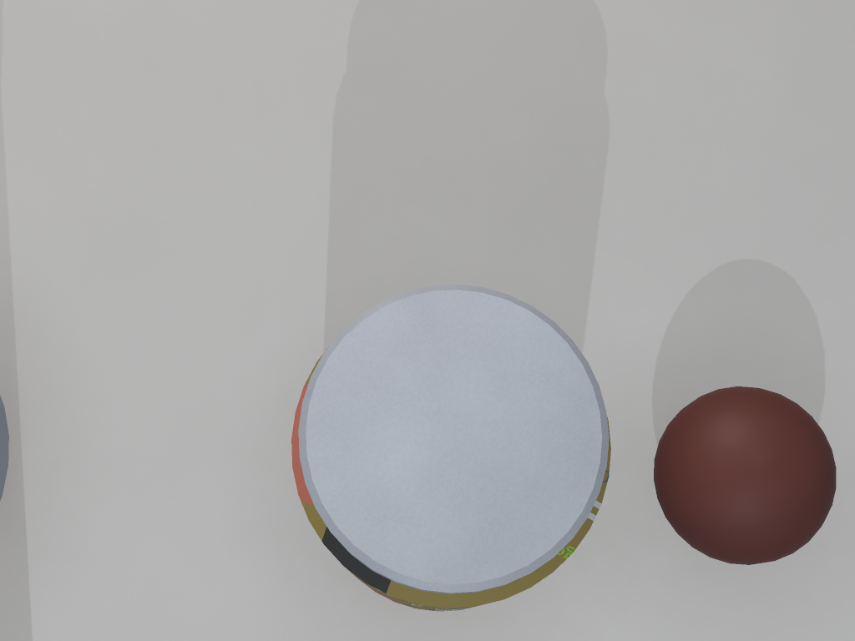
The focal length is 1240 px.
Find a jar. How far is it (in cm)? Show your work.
Pixel: (451, 447)
Edge pixels: (338, 560), (565, 333)
Apparent span = sqrt((565 - 338)^2 + (560 - 333)^2) = 321 px
Physical span: about 8.2 cm
Distance from the camera = focal length * physical span / apparent span = 1240 * 8.2 / 321 = 31.7 cm
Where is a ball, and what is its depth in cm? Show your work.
Pixel: (745, 475)
Edge pixels: (654, 475), (836, 475)
Apparent span = 836 - 654 = 182 px
Physical span: about 5.5 cm
Distance from the camera = focal length * physical span / apparent span = 1240 * 5.5 / 182 = 37.5 cm
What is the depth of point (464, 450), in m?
0.308
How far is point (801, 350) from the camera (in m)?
0.438
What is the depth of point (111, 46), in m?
0.462
